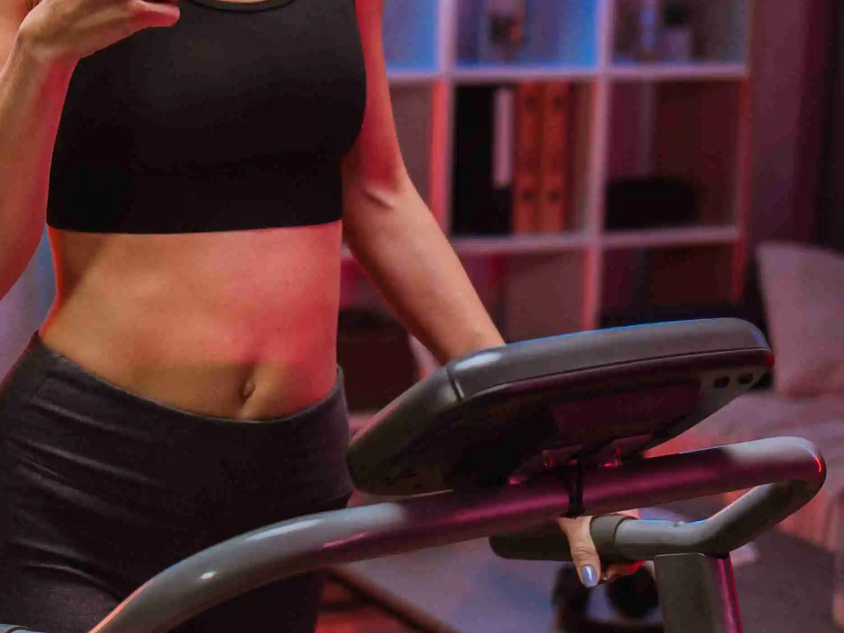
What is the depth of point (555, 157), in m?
4.371
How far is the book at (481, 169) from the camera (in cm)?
430.5
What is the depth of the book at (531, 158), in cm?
433.6
